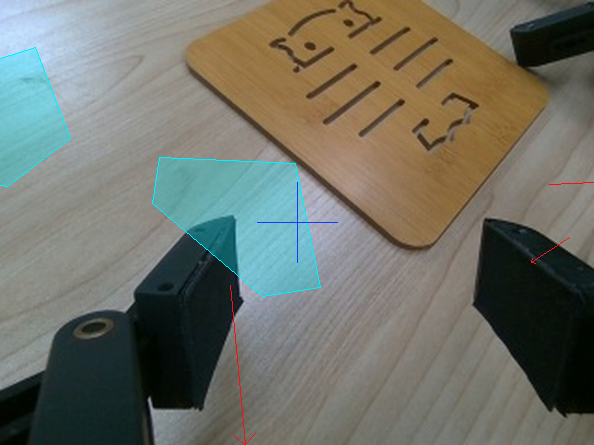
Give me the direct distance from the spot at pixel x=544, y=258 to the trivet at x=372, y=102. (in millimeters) The spot at pixel x=544, y=258 and the trivet at x=372, y=102 sit about 128 mm from each other.
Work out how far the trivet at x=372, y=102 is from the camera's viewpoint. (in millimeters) The trivet at x=372, y=102 has a depth from the camera of 186 mm.
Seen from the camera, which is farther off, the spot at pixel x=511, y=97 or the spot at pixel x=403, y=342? Depth comparison of the spot at pixel x=511, y=97 and the spot at pixel x=403, y=342: the farther is the spot at pixel x=511, y=97.
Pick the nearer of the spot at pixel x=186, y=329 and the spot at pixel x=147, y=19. Of the spot at pixel x=186, y=329 and the spot at pixel x=147, y=19, the camera is closer to the spot at pixel x=186, y=329.
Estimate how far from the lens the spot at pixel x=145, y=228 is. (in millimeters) From where the picture was taken, the spot at pixel x=145, y=228 is about 146 mm away.
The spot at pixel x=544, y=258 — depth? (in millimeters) From where the picture was taken, the spot at pixel x=544, y=258 is about 76 mm away.
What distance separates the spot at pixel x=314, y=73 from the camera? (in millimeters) The distance between the lens and the spot at pixel x=314, y=73 is 190 mm.
